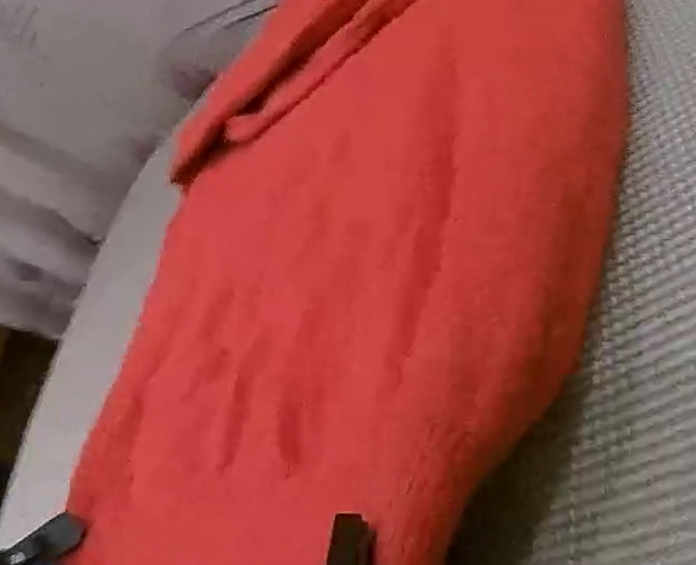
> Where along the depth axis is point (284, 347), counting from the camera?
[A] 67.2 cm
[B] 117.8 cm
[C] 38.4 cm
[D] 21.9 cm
D
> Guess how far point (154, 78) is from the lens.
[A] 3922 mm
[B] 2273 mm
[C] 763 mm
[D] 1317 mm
C
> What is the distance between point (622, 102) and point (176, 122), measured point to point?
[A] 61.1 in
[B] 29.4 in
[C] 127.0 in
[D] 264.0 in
B
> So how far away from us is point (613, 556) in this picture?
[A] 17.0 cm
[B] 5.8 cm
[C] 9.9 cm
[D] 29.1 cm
C
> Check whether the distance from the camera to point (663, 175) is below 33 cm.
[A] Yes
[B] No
A
